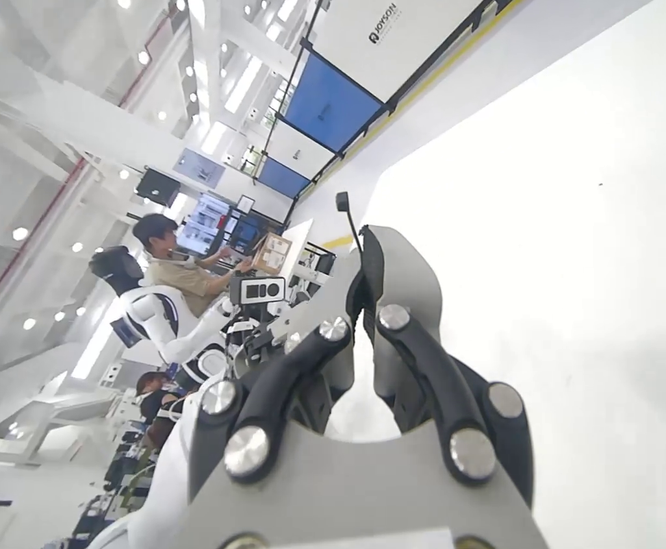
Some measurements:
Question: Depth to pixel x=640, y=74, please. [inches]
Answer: 9.2 in or so.

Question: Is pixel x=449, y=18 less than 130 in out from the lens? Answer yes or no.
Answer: Yes.

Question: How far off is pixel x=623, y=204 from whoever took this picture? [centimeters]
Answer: 21.6 cm from the camera.

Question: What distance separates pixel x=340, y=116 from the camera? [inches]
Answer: I'd estimate 131.5 in.

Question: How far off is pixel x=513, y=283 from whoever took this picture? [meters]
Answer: Roughly 0.288 m from the viewpoint.

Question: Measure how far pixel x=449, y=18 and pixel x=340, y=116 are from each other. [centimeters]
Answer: About 161.2 cm apart.

